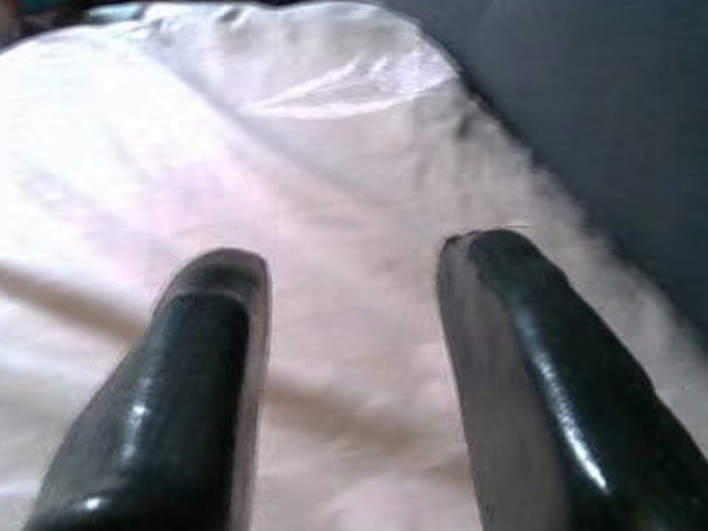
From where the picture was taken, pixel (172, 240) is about 292 mm away.
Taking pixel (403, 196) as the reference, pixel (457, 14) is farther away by 163 mm.
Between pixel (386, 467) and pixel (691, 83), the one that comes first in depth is pixel (386, 467).
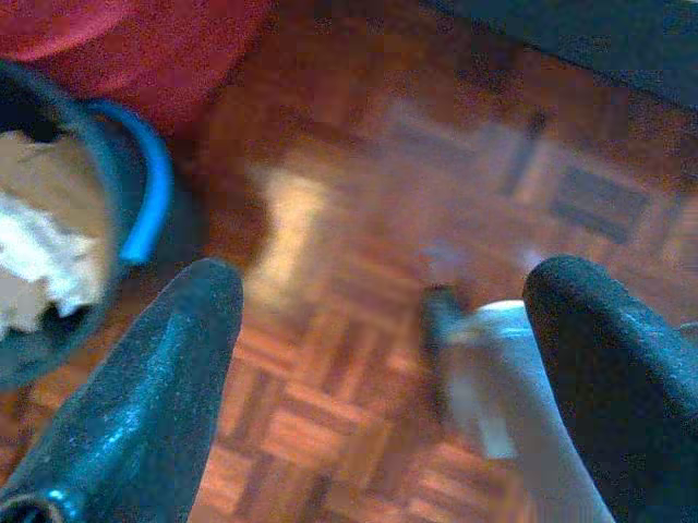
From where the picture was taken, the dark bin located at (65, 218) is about 519 mm away.
